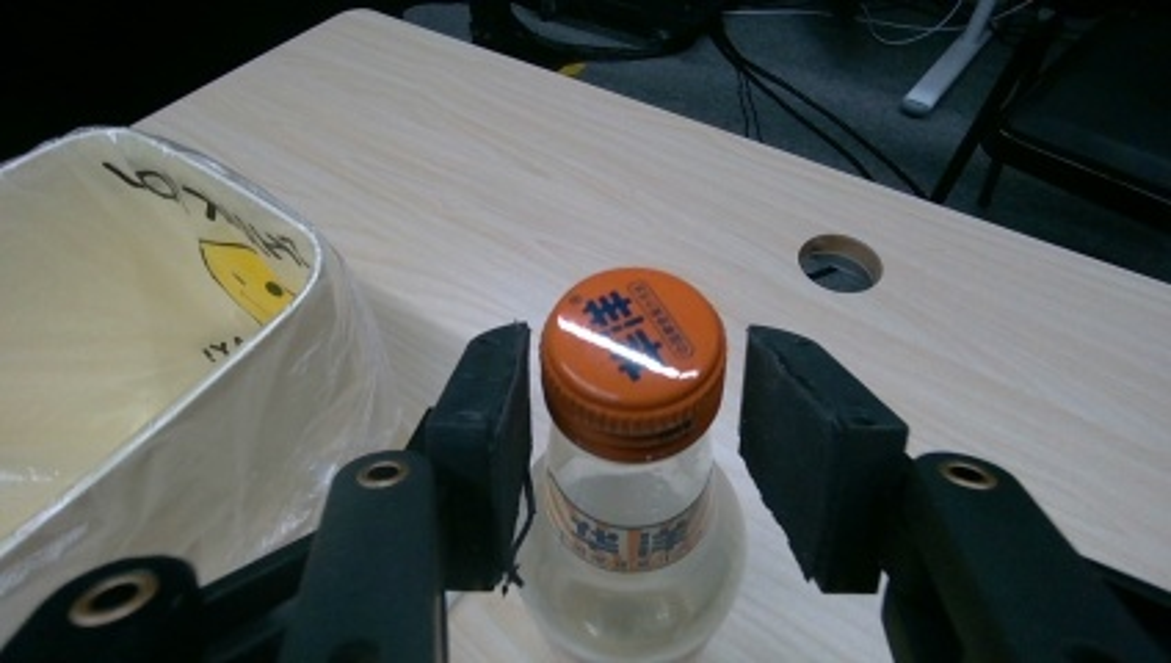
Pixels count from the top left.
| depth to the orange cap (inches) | 3.7 |
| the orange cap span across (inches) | 1.1 |
